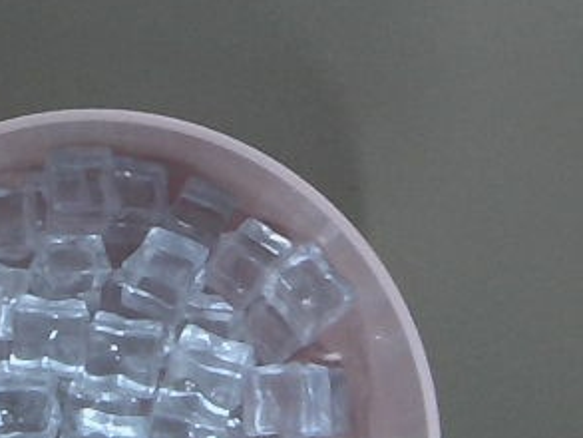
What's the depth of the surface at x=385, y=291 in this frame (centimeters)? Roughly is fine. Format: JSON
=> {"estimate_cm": 27}
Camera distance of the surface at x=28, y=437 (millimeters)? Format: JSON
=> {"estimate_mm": 293}
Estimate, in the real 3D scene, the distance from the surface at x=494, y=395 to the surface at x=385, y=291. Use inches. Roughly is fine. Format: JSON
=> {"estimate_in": 5}
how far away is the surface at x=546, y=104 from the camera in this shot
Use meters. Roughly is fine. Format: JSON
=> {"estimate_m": 0.37}
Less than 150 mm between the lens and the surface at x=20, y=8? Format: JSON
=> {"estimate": false}
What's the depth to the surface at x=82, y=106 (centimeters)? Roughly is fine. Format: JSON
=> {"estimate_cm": 36}
